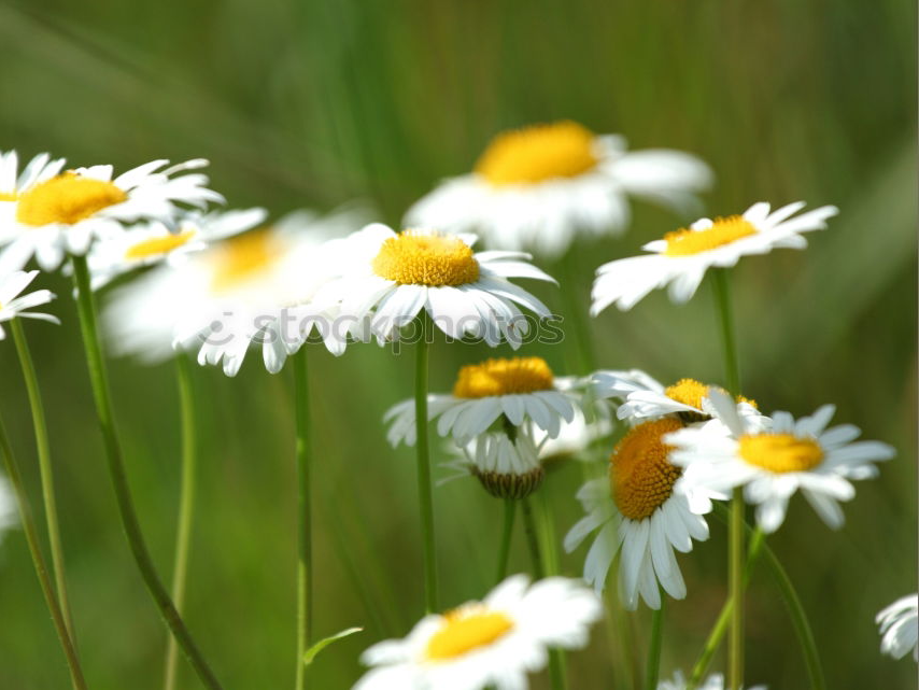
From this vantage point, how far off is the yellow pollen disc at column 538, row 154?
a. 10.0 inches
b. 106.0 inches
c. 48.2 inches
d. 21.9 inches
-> a
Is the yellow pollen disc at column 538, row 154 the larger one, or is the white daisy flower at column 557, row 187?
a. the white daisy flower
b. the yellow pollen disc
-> a
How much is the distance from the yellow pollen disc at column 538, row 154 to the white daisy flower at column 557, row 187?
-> 0.4 inches
